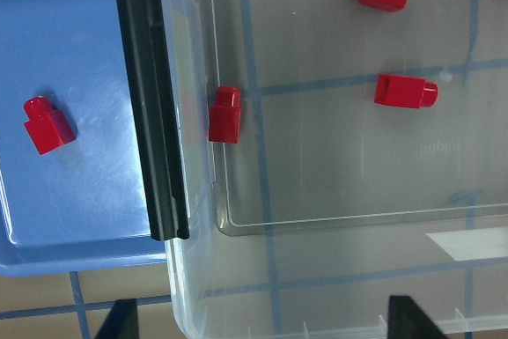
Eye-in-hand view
<question>How far must the end effector move forward until its tips are level with the blue tray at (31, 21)? Report lengths in millimetres.</question>
<answer>Approx. 286 mm</answer>
<question>Before approaching the blue tray, how far must I move horizontally and vertically to be lined up? Report lengths in millimetres.</question>
<answer>Left 221 mm and up 170 mm</answer>
